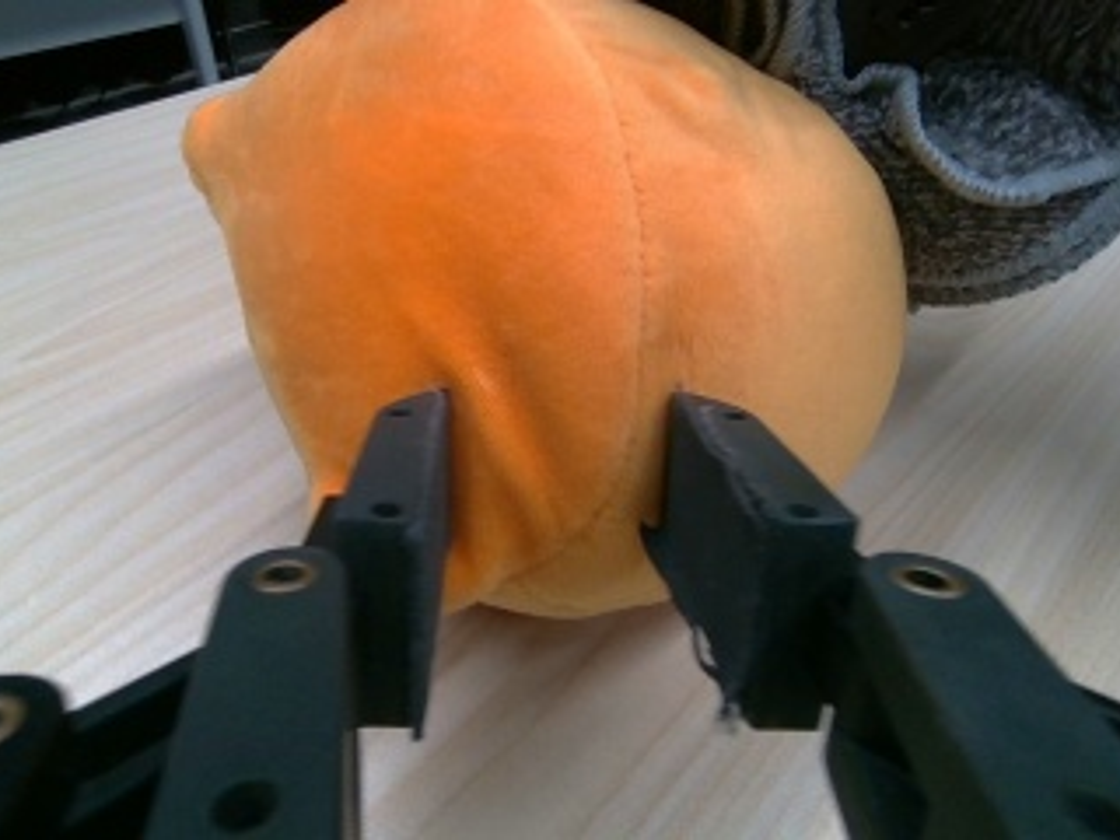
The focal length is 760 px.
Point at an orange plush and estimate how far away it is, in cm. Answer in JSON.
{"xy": [558, 225], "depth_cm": 11.0}
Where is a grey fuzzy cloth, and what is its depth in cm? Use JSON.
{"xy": [1020, 131], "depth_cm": 14.4}
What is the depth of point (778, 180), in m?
0.121
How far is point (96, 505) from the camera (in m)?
0.183
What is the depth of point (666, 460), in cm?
10.0
